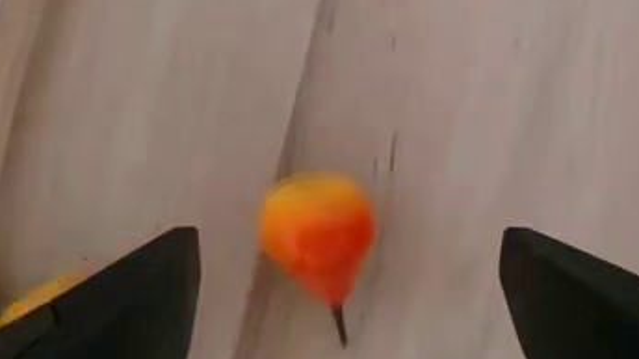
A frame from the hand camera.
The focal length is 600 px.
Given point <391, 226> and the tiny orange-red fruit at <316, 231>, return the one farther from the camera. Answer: Point <391, 226>.
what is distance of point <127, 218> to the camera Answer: 0.169 m.
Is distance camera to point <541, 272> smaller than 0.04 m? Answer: No.
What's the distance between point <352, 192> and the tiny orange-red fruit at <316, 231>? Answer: 0.014 m.
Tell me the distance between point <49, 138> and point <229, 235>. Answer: 0.058 m.
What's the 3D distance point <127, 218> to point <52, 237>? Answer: 0.022 m.
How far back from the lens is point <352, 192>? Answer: 0.153 m.
